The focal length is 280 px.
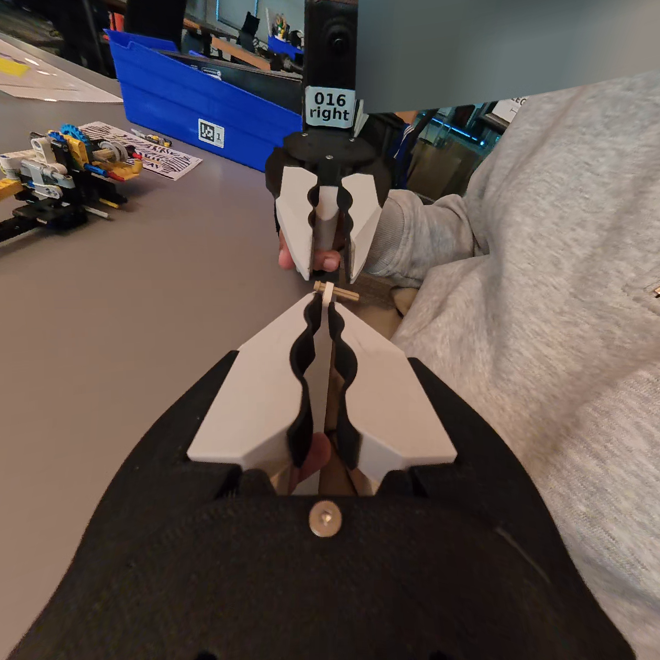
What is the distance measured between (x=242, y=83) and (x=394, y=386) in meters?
0.567

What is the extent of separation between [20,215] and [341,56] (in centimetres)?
26.0

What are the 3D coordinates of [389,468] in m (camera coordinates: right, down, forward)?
(0.014, 0.033, 0.067)

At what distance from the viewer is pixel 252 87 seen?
44.5 centimetres

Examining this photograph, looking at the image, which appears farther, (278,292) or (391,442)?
(278,292)

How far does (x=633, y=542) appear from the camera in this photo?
0.106 metres

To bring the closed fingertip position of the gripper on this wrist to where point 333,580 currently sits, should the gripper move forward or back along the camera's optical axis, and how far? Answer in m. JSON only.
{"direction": "back", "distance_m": 0.110}

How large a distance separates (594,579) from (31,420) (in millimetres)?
274

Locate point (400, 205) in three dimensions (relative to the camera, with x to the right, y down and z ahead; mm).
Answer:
(81, -143, 317)

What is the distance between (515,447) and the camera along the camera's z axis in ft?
0.499

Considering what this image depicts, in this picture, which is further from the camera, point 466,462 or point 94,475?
point 94,475

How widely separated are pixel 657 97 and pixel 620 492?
0.215 m

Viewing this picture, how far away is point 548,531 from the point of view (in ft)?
0.171

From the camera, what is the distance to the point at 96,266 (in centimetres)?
21.9

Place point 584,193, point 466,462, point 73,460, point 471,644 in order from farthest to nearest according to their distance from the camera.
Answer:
point 584,193 → point 73,460 → point 466,462 → point 471,644

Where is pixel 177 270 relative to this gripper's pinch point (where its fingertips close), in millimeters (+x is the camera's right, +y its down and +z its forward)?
(-136, -38, 94)

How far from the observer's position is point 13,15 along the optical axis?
124.16 inches

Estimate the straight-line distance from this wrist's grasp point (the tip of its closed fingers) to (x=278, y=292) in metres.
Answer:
0.133

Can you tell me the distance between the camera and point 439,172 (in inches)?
156.12

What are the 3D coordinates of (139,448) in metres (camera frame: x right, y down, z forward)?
(-0.045, 0.028, 0.066)

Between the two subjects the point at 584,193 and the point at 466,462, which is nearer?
the point at 466,462

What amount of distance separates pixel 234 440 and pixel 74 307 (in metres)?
0.197

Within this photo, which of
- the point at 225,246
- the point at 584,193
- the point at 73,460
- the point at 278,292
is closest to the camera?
the point at 73,460

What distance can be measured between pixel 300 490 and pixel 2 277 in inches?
9.43

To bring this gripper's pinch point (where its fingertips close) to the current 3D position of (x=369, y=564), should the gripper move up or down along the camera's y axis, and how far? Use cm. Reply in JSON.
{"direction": "down", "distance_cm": 5.2}

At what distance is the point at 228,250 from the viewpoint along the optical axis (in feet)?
0.966

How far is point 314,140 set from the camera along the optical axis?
0.733 feet
